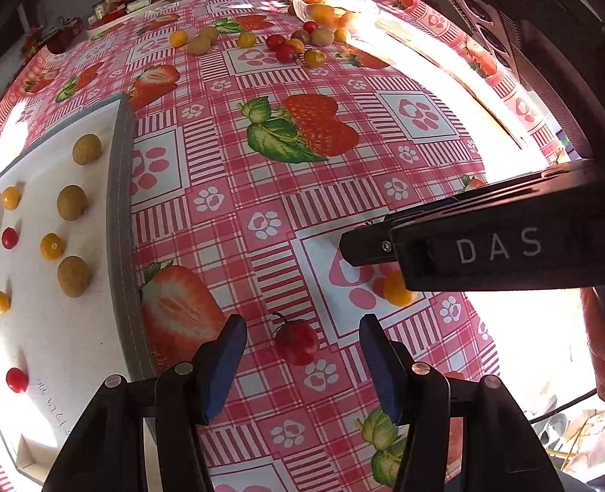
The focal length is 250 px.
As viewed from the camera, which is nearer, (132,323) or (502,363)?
(132,323)

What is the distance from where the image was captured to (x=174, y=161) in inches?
6.29

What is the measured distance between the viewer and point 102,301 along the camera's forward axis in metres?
0.119

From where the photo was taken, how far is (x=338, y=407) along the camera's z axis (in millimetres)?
121

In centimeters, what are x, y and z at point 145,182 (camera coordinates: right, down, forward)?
(-11.2, -4.7, 15.2)

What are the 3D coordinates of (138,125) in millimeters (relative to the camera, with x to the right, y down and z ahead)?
(-142, -105, 167)

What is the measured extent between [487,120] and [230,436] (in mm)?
412

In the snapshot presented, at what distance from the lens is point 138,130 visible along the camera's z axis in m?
0.165

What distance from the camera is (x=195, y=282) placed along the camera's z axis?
0.136 meters

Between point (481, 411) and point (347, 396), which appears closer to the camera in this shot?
point (481, 411)

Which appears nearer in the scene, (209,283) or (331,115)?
(209,283)

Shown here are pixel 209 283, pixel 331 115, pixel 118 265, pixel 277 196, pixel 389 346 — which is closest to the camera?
pixel 389 346

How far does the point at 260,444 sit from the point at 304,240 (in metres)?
0.125

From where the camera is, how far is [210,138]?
169 millimetres

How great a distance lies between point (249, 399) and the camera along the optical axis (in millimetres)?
118

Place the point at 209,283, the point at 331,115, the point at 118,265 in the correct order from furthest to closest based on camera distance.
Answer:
the point at 331,115 → the point at 209,283 → the point at 118,265

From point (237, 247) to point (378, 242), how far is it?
0.081 m

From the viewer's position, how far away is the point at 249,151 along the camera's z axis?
16.8cm

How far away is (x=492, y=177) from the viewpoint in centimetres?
19.6

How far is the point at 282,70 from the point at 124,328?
0.250 meters

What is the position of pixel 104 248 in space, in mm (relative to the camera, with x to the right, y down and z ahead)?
(-130, 1, 129)

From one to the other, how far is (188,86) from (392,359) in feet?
0.864

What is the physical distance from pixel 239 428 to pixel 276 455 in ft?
0.091
